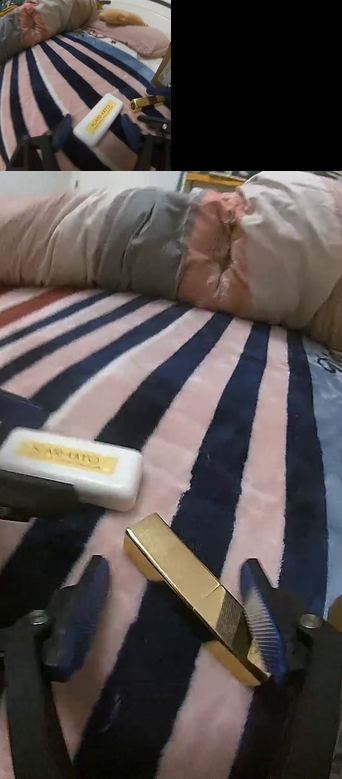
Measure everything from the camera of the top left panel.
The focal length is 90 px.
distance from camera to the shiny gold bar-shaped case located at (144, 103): 0.121m
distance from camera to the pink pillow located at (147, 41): 0.235m
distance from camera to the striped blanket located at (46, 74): 0.192m
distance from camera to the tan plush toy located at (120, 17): 0.292m
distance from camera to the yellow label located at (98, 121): 0.106m
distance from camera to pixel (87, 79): 0.179m
